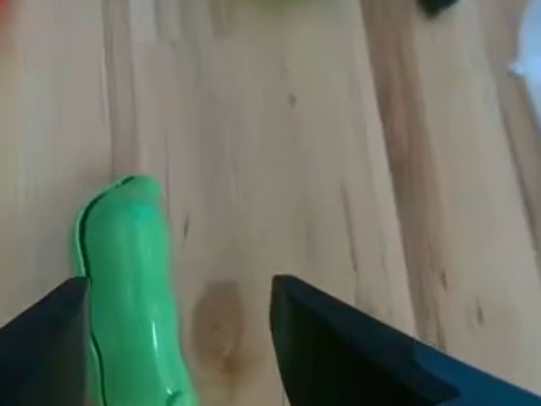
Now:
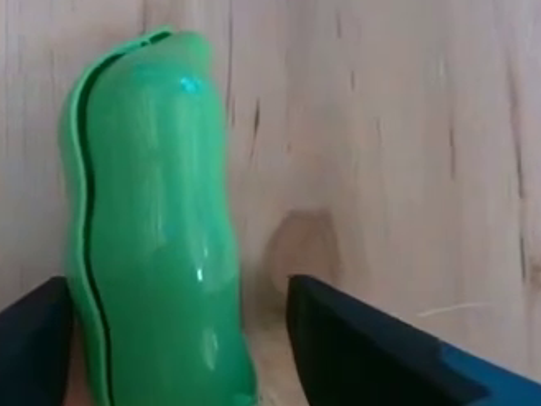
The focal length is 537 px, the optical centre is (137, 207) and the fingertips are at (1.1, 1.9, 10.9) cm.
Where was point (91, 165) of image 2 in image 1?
[87, 261]
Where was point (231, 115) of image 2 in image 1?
[170, 226]
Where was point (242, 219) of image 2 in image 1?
[179, 292]
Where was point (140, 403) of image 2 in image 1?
[124, 402]
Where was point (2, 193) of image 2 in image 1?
[27, 285]
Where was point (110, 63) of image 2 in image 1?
[99, 199]
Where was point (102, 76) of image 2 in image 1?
[94, 206]
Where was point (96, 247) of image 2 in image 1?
[94, 312]
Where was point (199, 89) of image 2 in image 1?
[151, 213]
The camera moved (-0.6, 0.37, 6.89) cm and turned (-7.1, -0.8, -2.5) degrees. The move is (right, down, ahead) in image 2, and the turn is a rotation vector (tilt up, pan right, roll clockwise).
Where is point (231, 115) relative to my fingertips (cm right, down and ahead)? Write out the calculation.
In image 1: (170, 226)
Lens distortion: small
Without the rotation = (170, 226) rotated by (7.1, 0.8, 2.5) degrees = (178, 161)
Parallax in x = 178 - 231 = -53 px
Pixels from centre = 178 - 137 = 41 px
Depth = (focal length * move right - pixels from centre * move ahead) / parallax = (537 * (-0.6) - 41 * 6.89) / (-53) = (-322.2 - 282.49) / (-53) = -604.69 / (-53) = 11.4 cm
Right of the camera = (x - centre x) * depth / focal length = (231 - 137) * 11.4 / 537 = 2.0 cm
Down from the camera = (y - centre y) * depth / focal length = (115 - 207) * 11.4 / 537 = -2.0 cm
From the fingertips = (right, down, depth) - fingertips = (2.0, -2.0, 11.4) - (1.1, 1.9, 10.9) = (0.9, -3.9, 0.5) cm
Would closing now pinch that exact spot? no
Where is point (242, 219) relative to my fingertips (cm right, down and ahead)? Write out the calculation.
In image 1: (179, 292)
Lens distortion: small
Without the rotation = (179, 292) rotated by (7.1, 0.8, 2.5) degrees = (184, 227)
Parallax in x = 184 - 242 = -58 px
Pixels from centre = 184 - 137 = 47 px
Depth = (focal length * move right - pixels from centre * move ahead) / parallax = (537 * (-0.6) - 47 * 6.89) / (-58) = (-322.2 - 323.83) / (-58) = -646.03 / (-58) = 11.1 cm
Right of the camera = (x - centre x) * depth / focal length = (242 - 137) * 11.1 / 537 = 2.2 cm
Down from the camera = (y - centre y) * depth / focal length = (219 - 207) * 11.1 / 537 = 0.2 cm
From the fingertips = (right, down, depth) - fingertips = (2.2, 0.2, 11.1) - (1.1, 1.9, 10.9) = (1.1, -1.7, 0.2) cm
Would closing now pinch that exact spot? maybe
